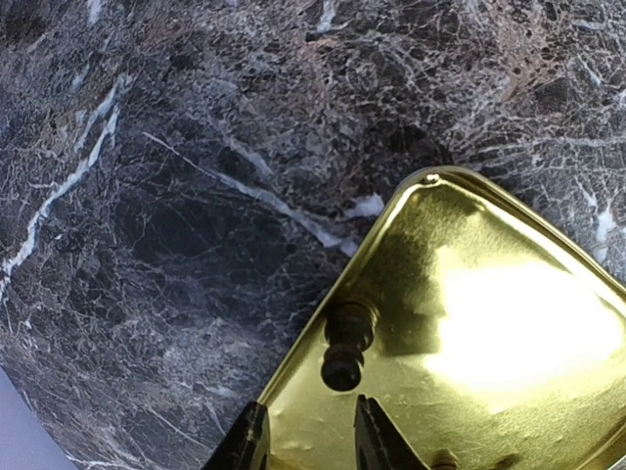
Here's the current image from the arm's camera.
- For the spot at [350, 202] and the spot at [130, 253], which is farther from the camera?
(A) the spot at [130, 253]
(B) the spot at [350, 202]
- (A)
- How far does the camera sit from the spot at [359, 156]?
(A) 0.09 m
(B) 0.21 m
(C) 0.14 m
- (A)
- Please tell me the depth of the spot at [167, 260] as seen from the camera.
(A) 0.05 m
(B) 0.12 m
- (B)
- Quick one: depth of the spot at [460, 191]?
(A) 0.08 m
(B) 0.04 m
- (A)
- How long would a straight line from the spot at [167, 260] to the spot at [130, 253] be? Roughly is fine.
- 0.02 m
